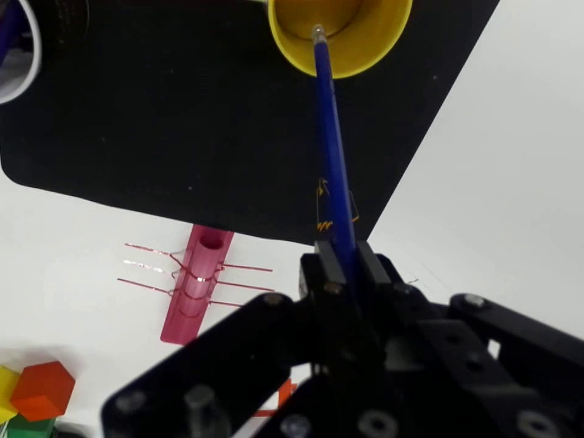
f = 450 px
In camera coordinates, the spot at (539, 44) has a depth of 14.7 in.
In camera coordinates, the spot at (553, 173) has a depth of 17.7 in.
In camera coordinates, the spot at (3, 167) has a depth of 15.4 in.
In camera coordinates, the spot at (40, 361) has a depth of 21.7 in.
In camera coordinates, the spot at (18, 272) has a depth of 18.3 in.
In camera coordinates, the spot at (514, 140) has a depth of 16.6 in.
